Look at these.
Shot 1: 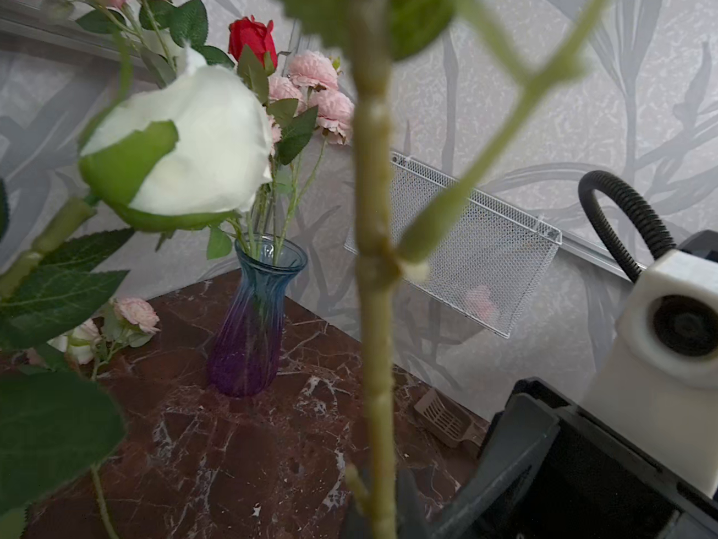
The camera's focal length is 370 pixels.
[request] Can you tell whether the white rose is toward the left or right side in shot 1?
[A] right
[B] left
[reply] [B]
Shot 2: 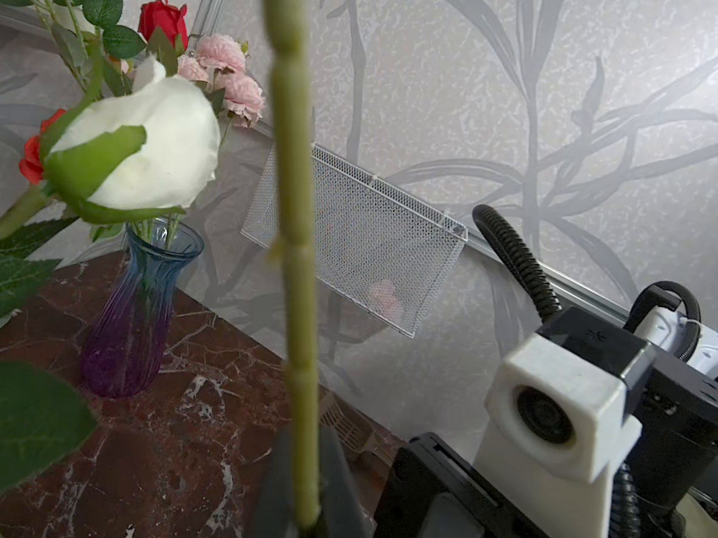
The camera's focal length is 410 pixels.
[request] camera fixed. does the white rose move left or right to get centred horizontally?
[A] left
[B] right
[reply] [B]
